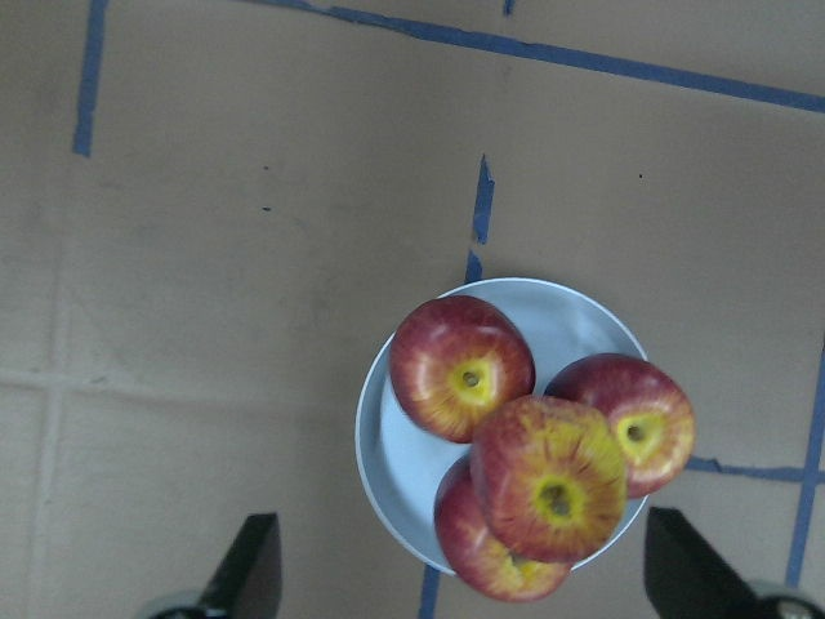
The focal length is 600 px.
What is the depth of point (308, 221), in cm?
34.8
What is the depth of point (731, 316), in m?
0.368
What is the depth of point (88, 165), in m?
0.338
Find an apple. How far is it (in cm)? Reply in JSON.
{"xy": [459, 357], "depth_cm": 28.6}
